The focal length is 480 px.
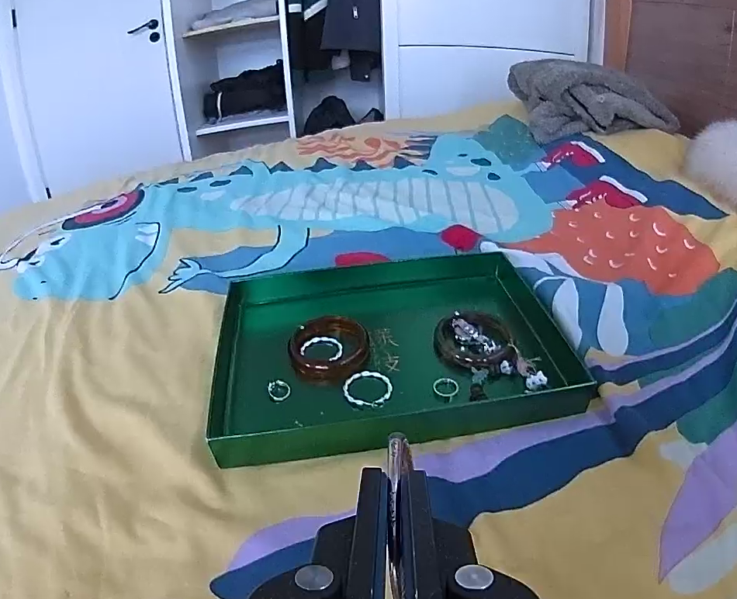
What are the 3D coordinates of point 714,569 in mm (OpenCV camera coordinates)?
(230, 172, 217)

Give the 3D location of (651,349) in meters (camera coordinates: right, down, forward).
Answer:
(0.269, 0.042, 0.398)

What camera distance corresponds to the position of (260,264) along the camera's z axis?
58.5 cm

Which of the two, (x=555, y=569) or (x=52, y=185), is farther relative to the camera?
(x=52, y=185)

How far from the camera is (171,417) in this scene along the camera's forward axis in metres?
0.377

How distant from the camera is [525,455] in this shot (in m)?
0.327

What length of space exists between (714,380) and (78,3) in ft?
8.586

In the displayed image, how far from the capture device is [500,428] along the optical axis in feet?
1.157

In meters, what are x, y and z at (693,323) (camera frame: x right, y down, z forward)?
(0.330, 0.015, 0.407)

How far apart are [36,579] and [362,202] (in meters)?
0.634

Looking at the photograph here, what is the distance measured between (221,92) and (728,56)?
5.332 ft

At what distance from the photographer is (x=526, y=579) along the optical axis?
24.6 cm

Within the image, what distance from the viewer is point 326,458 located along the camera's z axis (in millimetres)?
337

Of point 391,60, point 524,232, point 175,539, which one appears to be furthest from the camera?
point 391,60

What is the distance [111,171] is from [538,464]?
2.437 meters

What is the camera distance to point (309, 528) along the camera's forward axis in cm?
28.6

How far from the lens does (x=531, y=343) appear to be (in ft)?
1.428

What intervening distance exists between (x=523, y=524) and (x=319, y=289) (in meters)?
0.323

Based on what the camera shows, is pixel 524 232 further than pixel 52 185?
No

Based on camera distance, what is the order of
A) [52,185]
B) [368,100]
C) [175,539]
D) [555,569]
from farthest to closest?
[52,185] → [368,100] → [175,539] → [555,569]

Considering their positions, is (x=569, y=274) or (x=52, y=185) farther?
(x=52, y=185)

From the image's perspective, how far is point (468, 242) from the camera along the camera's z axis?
1.896 feet

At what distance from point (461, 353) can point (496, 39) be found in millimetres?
1436
